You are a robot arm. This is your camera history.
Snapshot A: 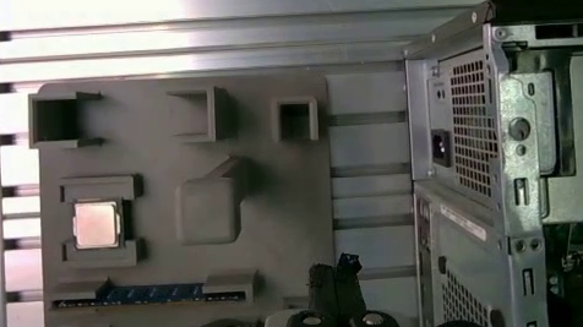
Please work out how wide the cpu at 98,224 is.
3.5 cm

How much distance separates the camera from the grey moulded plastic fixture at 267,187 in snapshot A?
36.8 cm

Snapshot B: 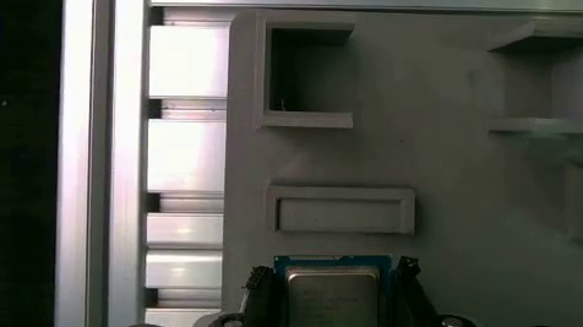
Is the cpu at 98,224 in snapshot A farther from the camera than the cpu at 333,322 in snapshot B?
yes

